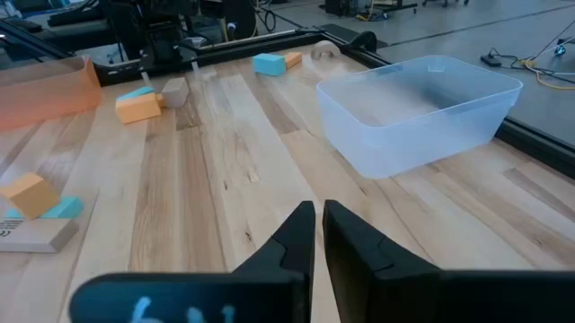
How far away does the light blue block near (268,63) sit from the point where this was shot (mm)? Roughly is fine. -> around 561 millimetres
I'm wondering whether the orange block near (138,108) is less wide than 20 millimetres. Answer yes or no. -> no
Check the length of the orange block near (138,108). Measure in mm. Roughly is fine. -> around 63 millimetres
